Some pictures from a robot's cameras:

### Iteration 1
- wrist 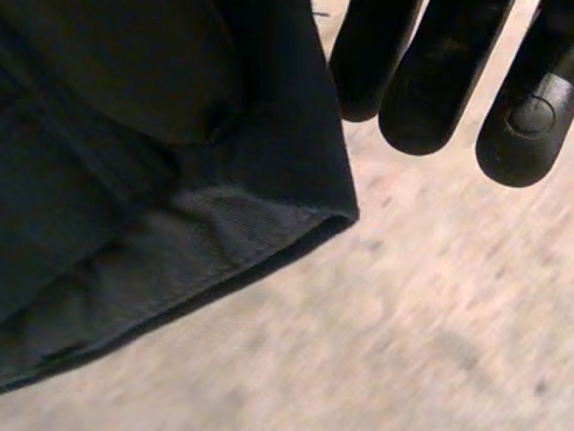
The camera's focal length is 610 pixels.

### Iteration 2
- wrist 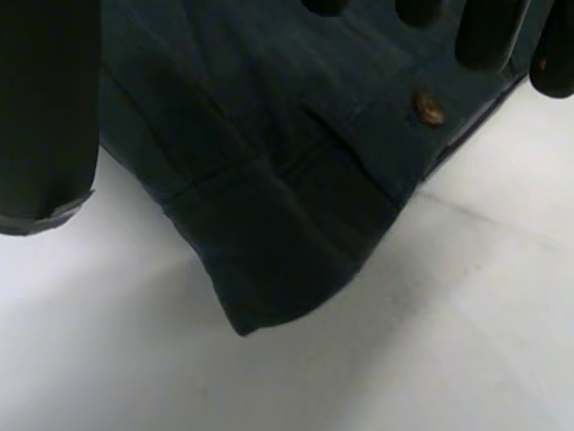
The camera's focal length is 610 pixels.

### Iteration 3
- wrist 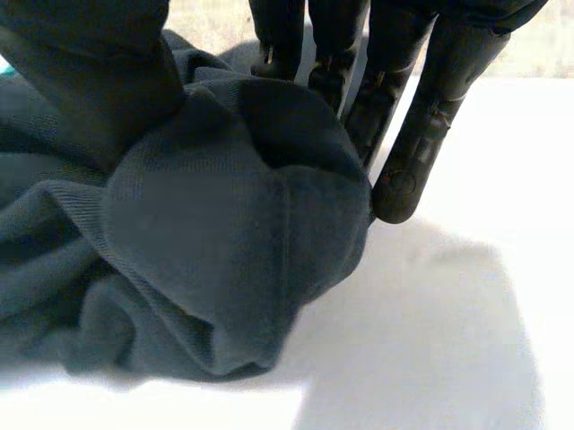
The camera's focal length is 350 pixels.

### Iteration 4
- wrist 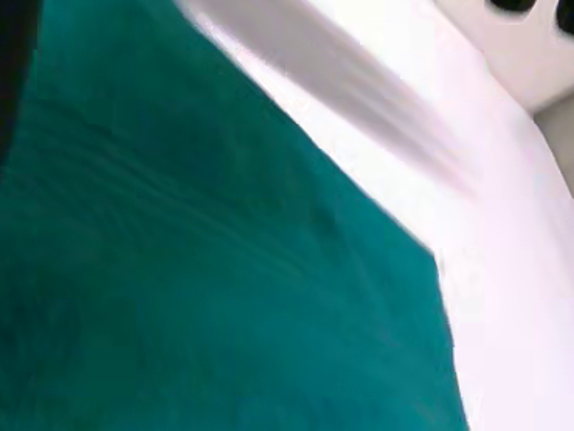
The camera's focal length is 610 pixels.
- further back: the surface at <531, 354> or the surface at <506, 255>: the surface at <506, 255>
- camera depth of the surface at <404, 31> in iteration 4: 21 in
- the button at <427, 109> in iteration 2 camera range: 11 in
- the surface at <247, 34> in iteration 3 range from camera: 27 in
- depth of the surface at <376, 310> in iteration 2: 9 in
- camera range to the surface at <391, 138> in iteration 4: 15 in
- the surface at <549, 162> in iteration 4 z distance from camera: 29 in
